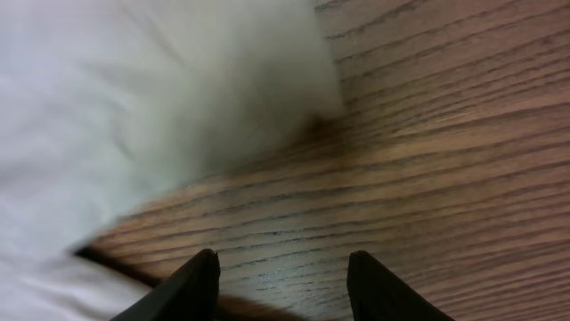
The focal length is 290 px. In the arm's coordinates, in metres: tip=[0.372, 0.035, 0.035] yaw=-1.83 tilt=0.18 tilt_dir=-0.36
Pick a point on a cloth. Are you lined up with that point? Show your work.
Cloth: pixel (155, 88)
Spot straight below the gripper: (280, 211)
Gap right in the picture ~ -0.053 m
Gap up in the picture ~ 0.056 m
Picture right, in the arm's axes = (cos(yaw), sin(yaw)) = (cos(-1.83), sin(-1.83)) = (-0.256, -0.967)
Picture up, in the arm's axes = (-sin(yaw), cos(yaw)) = (0.967, -0.256)
Move = gap right * picture right + gap up * picture up = -0.053 * (-0.256, -0.967) + 0.056 * (0.967, -0.256) = (0.068, 0.037) m
Target = tip + move = (0.372, 0.035) + (0.068, 0.037) = (0.440, 0.072) m
Distance to move = sqrt(0.068**2 + 0.037**2) = 0.077 m
Lined up (within 0.02 m)? 0.077 >= 0.02, so no
